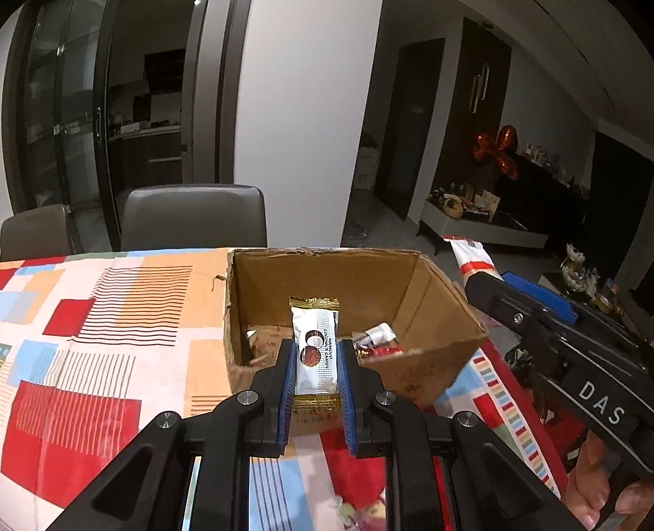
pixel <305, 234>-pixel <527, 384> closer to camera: pixel <527, 384>
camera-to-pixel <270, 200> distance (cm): 130
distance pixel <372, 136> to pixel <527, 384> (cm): 349
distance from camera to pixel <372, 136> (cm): 329
